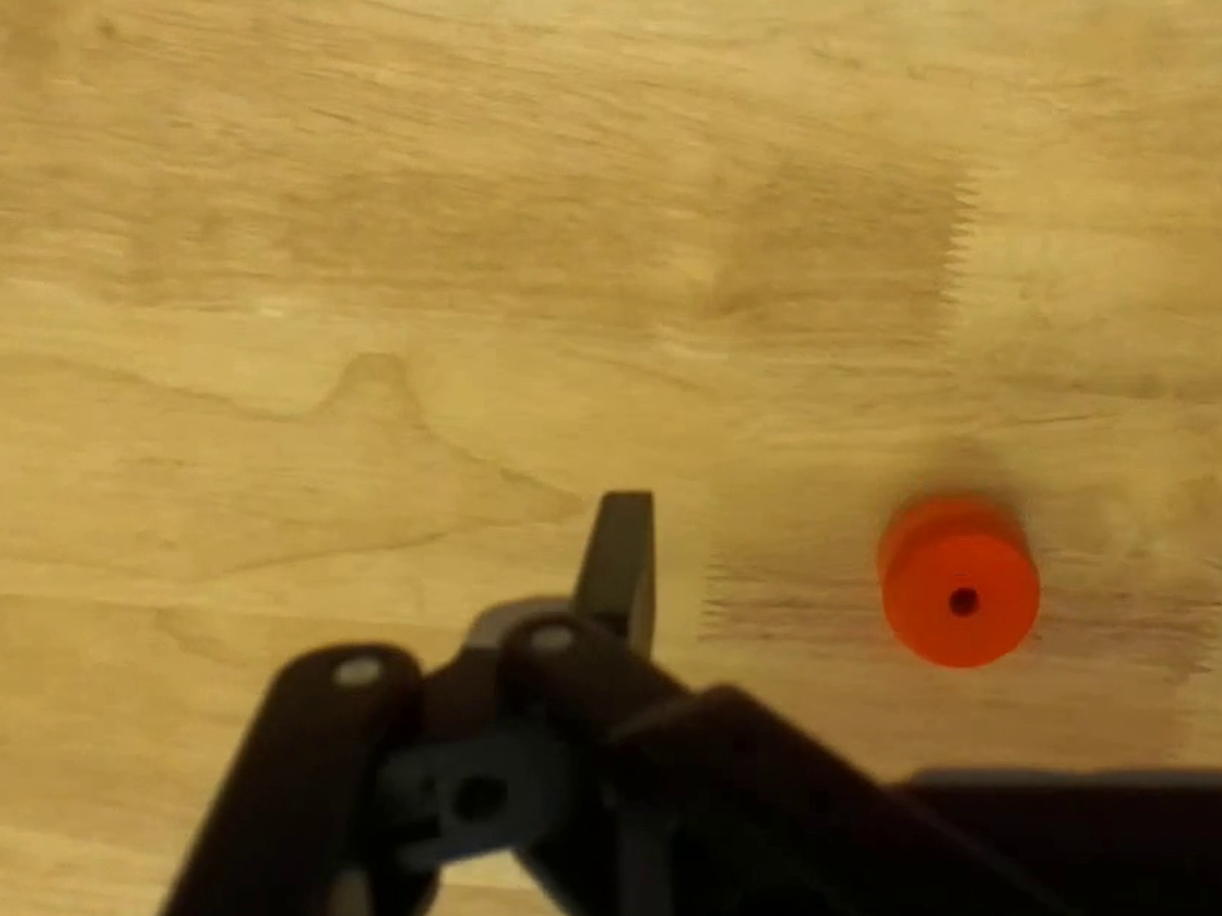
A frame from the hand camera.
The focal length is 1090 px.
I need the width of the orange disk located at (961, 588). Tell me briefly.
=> It's about 3.6 cm across.
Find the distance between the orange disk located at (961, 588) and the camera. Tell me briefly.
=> The orange disk located at (961, 588) sits about 25.9 cm away.
